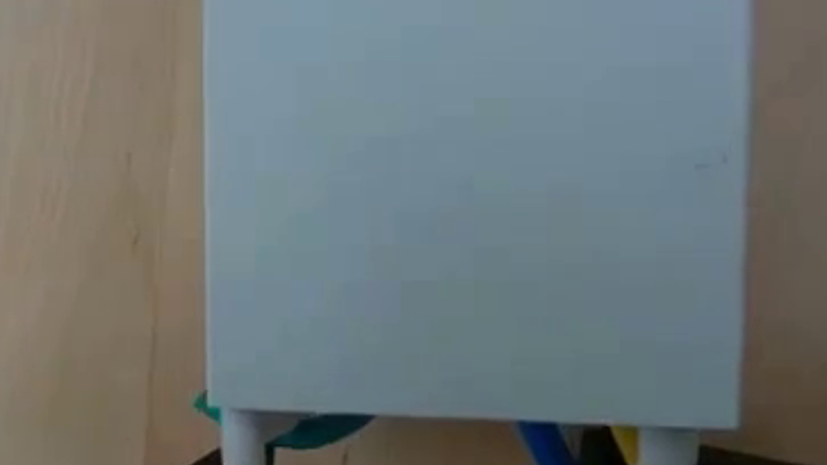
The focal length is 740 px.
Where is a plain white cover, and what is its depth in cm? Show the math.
Position in the image: (479, 67)
Edges: (206, 172), (746, 172)
Apparent size = 746 − 206 = 540 px
True size ≈ 5.1 cm
Depth = focal length × true size / apparent size = 740 × 5.1 / 540 = 7.0 cm
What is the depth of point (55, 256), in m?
0.138
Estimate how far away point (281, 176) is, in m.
0.072
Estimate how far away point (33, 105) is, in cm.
13.7
